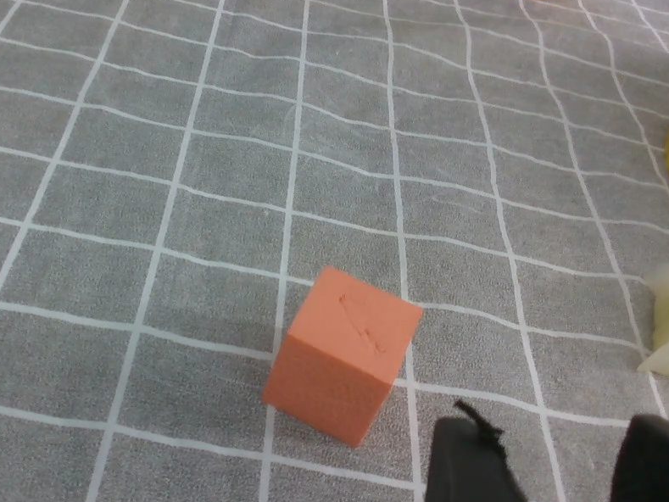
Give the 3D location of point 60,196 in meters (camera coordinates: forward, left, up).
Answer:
(0.279, 0.102, 0.021)

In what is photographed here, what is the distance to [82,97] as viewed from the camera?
1.073 ft

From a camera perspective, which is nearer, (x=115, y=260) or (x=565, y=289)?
(x=115, y=260)

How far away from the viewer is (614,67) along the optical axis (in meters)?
0.497

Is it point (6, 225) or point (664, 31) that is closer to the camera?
point (6, 225)

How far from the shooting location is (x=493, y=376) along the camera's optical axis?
27.9cm

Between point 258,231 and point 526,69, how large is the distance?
238 mm

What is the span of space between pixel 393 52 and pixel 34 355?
28.5cm

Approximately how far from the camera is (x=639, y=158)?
42.9 centimetres

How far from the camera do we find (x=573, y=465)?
0.853ft

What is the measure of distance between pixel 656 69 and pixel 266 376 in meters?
0.379

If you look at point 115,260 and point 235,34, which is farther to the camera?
point 235,34

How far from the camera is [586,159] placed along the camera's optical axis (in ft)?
1.358

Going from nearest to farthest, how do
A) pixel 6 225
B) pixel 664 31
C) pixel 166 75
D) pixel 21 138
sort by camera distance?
pixel 6 225 → pixel 21 138 → pixel 166 75 → pixel 664 31

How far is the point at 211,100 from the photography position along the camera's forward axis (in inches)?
13.97

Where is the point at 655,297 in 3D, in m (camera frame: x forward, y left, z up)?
(0.345, -0.136, -0.020)

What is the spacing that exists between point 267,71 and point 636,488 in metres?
0.313

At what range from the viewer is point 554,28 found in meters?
0.514

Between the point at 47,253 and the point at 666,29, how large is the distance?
478 mm

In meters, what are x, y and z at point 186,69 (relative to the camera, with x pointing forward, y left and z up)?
(0.368, 0.072, 0.087)

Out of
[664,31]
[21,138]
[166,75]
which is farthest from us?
[664,31]

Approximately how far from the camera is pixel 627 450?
0.113 meters

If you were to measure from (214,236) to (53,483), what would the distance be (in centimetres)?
11.7
